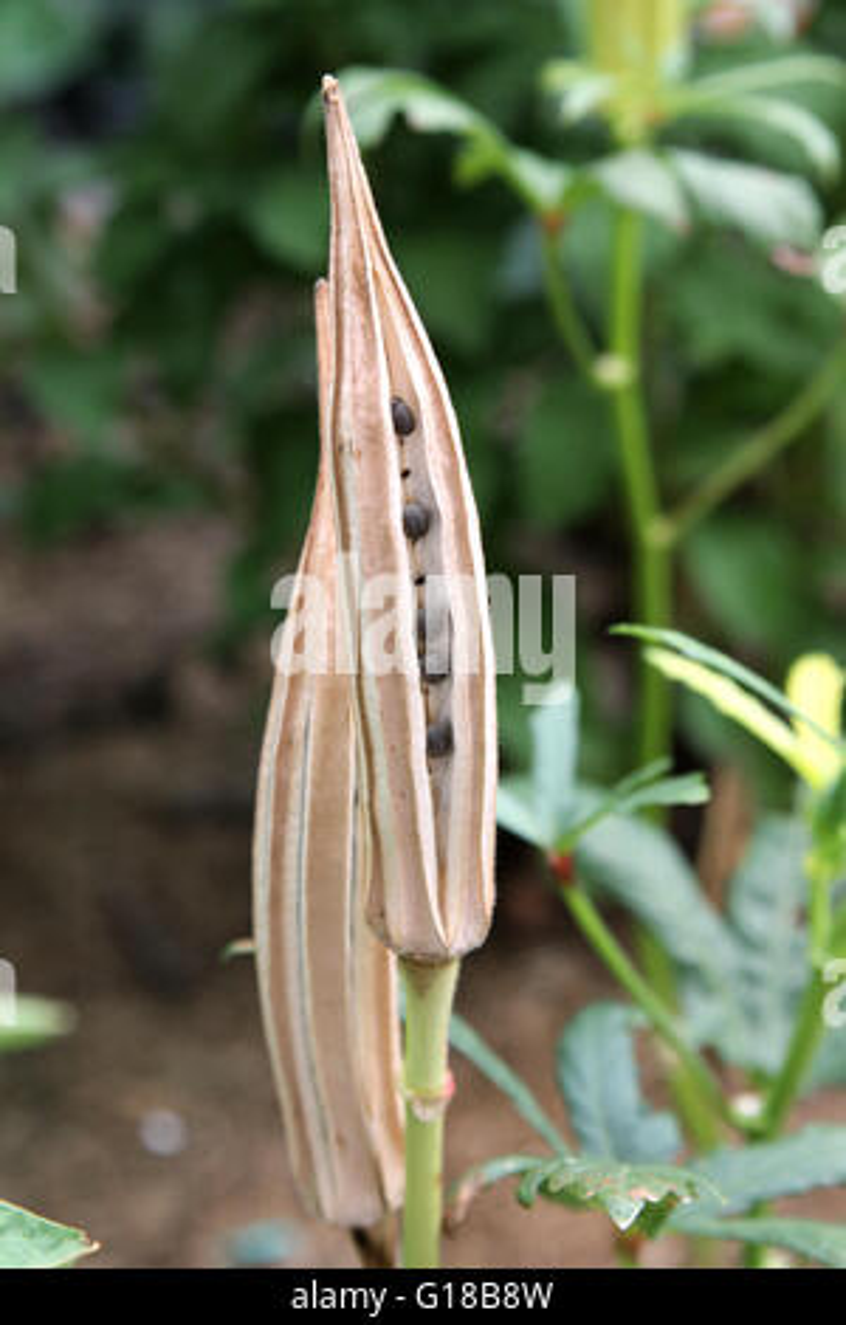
The maximum extent of the split seed pod at [322, 911] is roughly 16.1 centimeters.
Between the split seed pod at [322, 911] and the green stalk at [638, 480], the greater distance from the camera belongs to the green stalk.
